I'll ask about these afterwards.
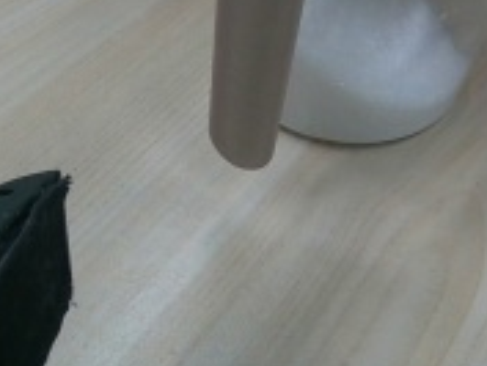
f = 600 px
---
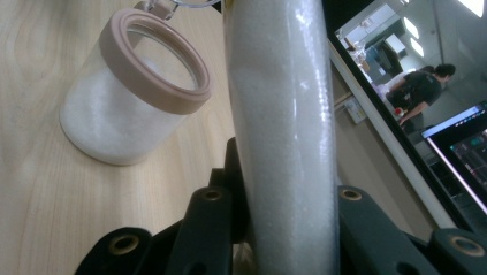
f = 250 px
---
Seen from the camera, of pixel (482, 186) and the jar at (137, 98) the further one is pixel (482, 186).
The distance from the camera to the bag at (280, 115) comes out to 61 millimetres.
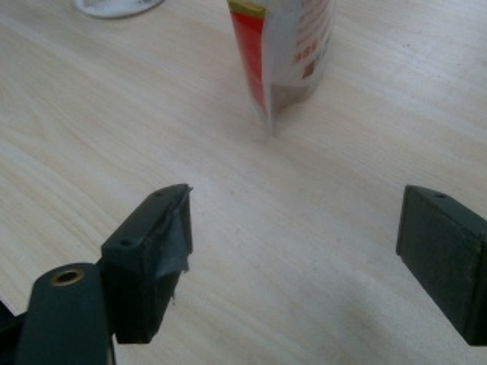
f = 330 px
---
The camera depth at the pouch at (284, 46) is 138 millimetres.
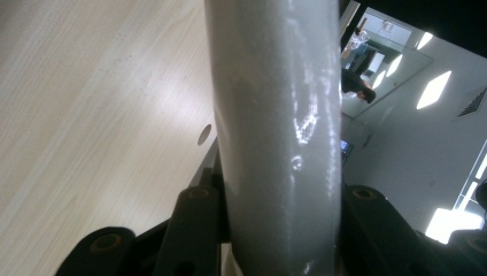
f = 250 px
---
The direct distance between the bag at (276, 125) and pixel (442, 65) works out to 4321 millimetres.
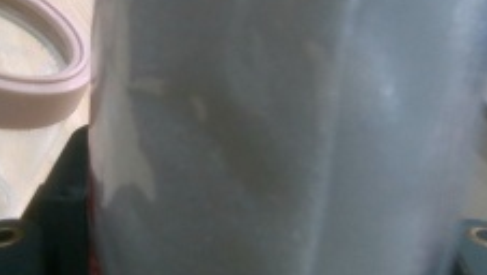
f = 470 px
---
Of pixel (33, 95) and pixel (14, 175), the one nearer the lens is pixel (33, 95).
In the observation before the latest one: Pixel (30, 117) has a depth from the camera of 169 millimetres.
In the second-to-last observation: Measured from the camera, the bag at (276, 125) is 59 millimetres away.
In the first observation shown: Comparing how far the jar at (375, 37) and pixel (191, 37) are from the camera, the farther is pixel (191, 37).
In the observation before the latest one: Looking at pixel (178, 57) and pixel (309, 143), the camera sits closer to pixel (309, 143).
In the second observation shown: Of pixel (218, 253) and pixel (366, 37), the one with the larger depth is pixel (366, 37).
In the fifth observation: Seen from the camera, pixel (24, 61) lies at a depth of 168 millimetres.
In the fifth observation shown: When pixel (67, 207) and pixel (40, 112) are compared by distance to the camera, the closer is pixel (67, 207).
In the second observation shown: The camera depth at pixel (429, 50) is 2621 millimetres.
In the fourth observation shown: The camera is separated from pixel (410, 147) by 3357 millimetres.
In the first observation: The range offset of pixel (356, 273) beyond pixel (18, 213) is 75 millimetres.
